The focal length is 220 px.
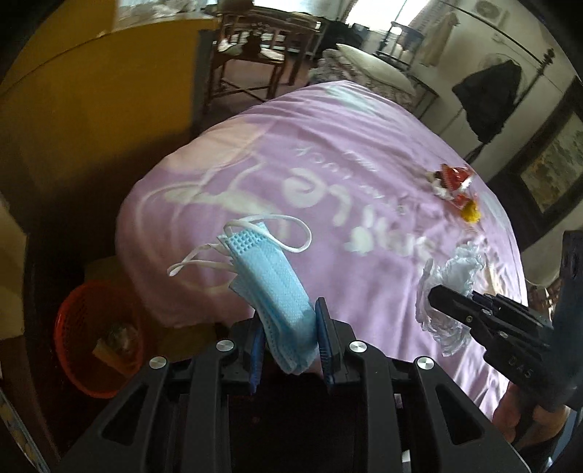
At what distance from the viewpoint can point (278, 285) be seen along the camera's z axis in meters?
0.098

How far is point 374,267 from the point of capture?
0.243 meters

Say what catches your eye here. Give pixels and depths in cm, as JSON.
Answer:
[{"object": "red wrapper", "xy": [454, 178], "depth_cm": 34.4}, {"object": "lilac printed cloth", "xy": [328, 153], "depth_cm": 31.6}]

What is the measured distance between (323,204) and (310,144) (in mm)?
119

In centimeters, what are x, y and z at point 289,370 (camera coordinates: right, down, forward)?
(-0.2, 6.2, 10.1)

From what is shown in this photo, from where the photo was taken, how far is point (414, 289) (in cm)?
24.8

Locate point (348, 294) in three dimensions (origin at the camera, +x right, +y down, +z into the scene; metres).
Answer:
(0.056, 0.047, 0.219)

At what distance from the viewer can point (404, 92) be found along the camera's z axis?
1.295m

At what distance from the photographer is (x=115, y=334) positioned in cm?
35.0

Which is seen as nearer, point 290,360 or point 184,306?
point 290,360

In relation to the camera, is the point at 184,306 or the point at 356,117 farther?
the point at 356,117

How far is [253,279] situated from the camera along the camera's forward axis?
0.305 ft

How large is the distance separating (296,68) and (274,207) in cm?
212.9

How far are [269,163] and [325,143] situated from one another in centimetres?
11.4

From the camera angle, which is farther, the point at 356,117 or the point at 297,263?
the point at 356,117

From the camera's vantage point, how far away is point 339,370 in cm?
6.9

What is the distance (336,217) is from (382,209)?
0.086 metres

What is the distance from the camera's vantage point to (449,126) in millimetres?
1353
